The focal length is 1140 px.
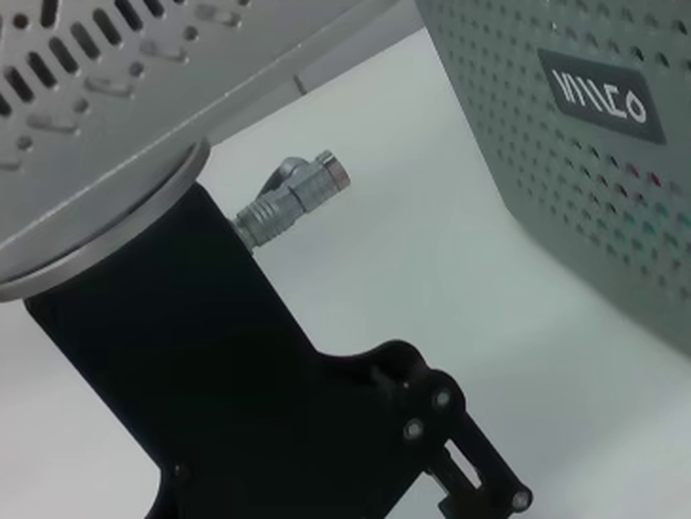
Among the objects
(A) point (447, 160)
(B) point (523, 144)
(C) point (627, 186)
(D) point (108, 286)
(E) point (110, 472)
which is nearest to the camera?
(D) point (108, 286)

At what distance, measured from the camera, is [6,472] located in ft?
1.617

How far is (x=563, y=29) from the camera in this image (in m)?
0.307

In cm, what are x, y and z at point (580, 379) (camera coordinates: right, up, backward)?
(7.9, -4.0, -38.1)

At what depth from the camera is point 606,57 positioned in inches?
11.56

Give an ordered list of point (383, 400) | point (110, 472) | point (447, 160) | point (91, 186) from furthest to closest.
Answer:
point (447, 160)
point (110, 472)
point (383, 400)
point (91, 186)

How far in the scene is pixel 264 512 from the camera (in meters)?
0.244

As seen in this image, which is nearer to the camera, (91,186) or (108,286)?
(91,186)

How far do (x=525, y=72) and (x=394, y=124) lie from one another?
10.45 inches

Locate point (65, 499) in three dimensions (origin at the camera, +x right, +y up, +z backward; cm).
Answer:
(-10.9, -9.4, -45.8)

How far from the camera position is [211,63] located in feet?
0.595

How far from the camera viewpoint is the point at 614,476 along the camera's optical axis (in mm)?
339

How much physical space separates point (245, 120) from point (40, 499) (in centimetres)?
31.6

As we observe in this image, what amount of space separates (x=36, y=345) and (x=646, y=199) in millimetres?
358

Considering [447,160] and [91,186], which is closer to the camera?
[91,186]

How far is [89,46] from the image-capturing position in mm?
175

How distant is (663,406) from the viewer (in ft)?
1.159

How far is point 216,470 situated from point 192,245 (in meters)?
0.051

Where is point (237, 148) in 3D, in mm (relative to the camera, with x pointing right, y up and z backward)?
(-63, 65, -682)

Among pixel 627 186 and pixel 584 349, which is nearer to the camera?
pixel 627 186

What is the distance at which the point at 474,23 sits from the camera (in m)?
0.370

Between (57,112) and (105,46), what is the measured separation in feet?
0.040
